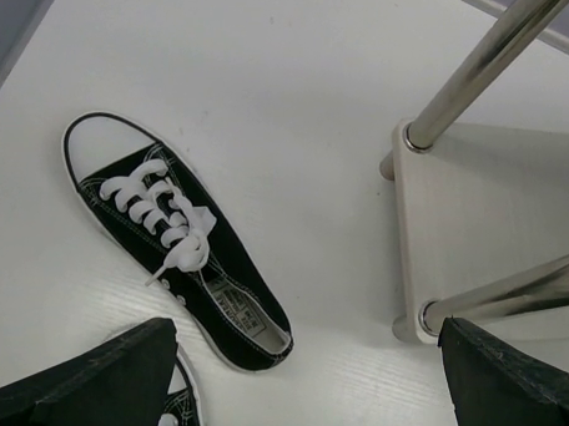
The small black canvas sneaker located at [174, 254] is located 20.1 centimeters from the end effector's fingertips.
